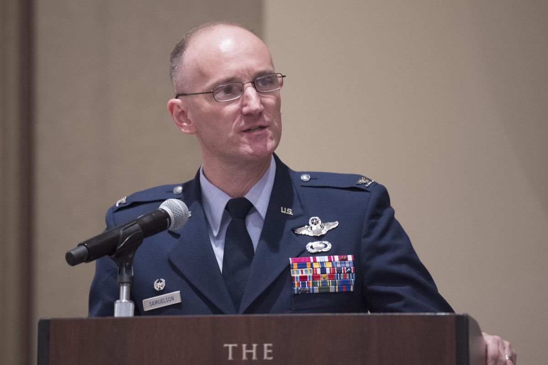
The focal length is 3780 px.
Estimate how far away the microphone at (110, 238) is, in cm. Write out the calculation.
Opposite edges: (70, 265), (187, 206)
Real size parallel to the image plane ≈ 20.5 cm
Size in pixels = sqrt((187 - 70)^2 + (265 - 206)^2) = 131 px
Distance from the camera = focal length * real size / size in pixels = 3780 * 20.5 / 131 = 591.5 cm
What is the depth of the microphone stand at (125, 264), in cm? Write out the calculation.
Opposite edges: (131, 225), (119, 317)
Real size parallel to the image plane ≈ 14.4 cm
Size in pixels = sqrt((131 - 119)^2 + (317 - 225)^2) = 93 px
Distance from the camera = focal length * real size / size in pixels = 3780 * 14.4 / 93 = 585.3 cm
